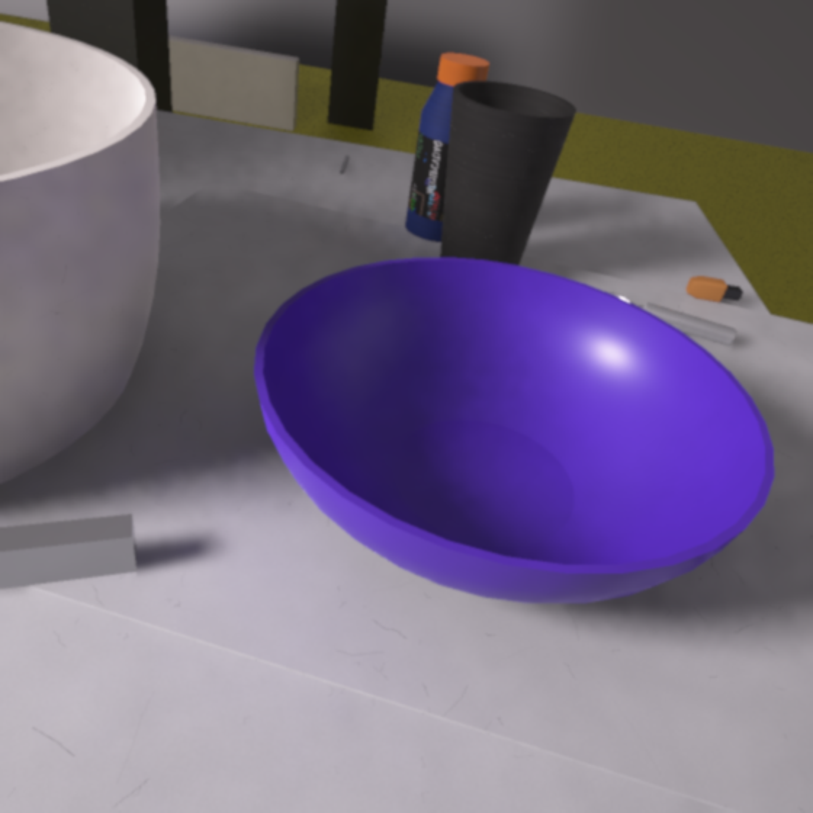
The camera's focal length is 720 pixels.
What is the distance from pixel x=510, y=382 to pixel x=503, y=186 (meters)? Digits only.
0.123
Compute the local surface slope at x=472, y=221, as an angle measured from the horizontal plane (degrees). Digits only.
84
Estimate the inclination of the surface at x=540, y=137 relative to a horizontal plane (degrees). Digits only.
84
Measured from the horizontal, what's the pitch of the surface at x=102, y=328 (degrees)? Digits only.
83
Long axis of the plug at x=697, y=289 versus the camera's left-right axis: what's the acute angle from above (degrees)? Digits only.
6
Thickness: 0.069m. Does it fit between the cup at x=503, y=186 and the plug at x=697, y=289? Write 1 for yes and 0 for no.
1
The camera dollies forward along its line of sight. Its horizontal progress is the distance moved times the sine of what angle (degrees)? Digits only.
53
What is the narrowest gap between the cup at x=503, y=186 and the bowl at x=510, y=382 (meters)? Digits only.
0.078
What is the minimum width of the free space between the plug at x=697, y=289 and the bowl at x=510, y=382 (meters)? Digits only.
0.168
